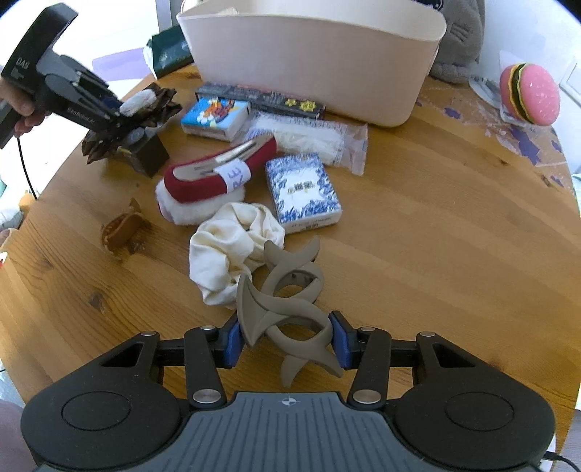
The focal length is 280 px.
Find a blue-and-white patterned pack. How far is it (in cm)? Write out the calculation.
Pixel: (303, 189)
Opposite edges: (271, 198), (332, 185)
Size in pixels = √((332 - 271)² + (198 - 185)²) = 62 px
Real size ≈ 4.8 cm
Distance = focal length · real size / size in pixels = 280 · 4.8 / 62 = 21.7 cm
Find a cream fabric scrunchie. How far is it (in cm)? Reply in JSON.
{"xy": [232, 254], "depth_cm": 16.9}
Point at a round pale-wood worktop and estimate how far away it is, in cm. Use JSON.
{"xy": [436, 254], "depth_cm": 20.3}
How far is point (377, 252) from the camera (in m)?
0.206
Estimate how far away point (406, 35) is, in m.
0.137
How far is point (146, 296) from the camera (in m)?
0.197
